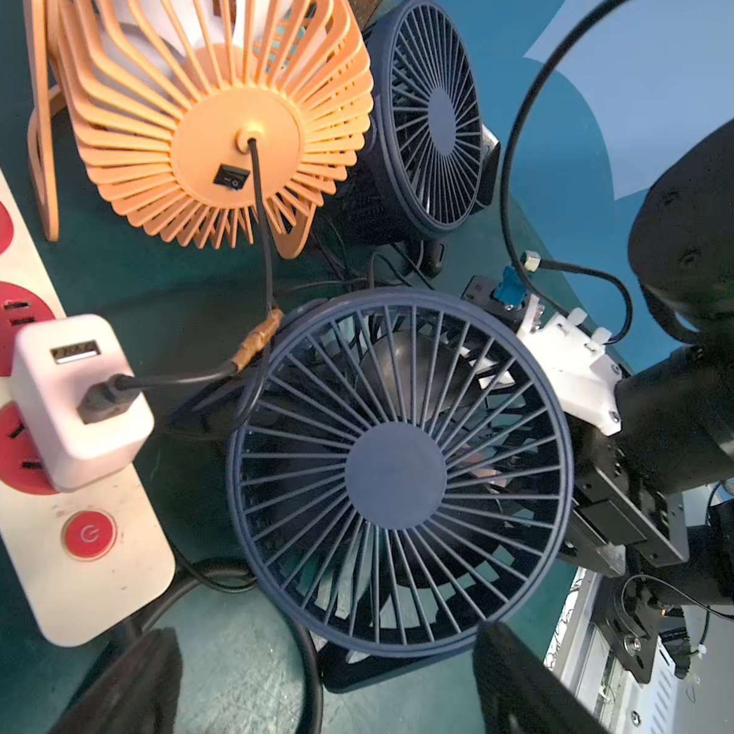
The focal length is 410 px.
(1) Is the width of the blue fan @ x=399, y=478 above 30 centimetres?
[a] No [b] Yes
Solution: [a]
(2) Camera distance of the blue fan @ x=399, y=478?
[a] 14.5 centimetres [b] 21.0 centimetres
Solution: [a]
